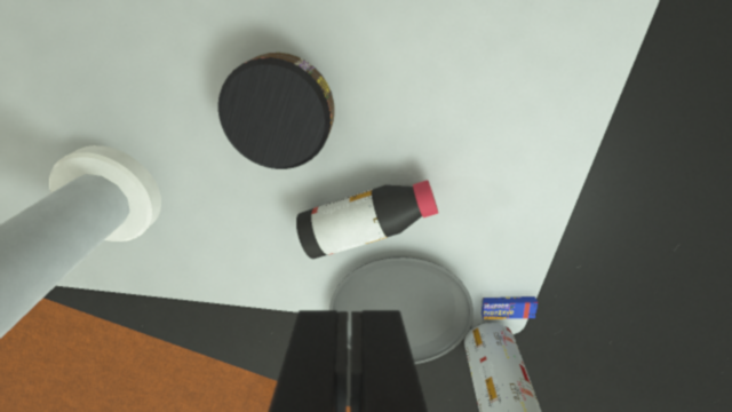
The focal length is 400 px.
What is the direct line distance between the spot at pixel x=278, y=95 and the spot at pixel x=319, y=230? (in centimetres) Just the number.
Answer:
11.3
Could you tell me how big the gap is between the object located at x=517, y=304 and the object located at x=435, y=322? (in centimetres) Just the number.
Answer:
1.1
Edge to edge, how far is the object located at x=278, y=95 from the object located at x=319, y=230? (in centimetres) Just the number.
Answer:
4.5
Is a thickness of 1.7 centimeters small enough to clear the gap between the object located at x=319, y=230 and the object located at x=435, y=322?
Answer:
yes
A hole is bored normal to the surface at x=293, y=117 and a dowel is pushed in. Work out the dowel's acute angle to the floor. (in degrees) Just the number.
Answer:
90
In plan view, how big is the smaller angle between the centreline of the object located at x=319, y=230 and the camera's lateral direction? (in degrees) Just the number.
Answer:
21
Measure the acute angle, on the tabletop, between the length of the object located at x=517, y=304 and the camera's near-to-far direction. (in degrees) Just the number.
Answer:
81
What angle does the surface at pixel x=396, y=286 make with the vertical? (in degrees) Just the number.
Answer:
90
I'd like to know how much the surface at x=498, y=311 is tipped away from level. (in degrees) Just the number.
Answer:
0
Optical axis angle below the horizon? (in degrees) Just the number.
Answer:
61
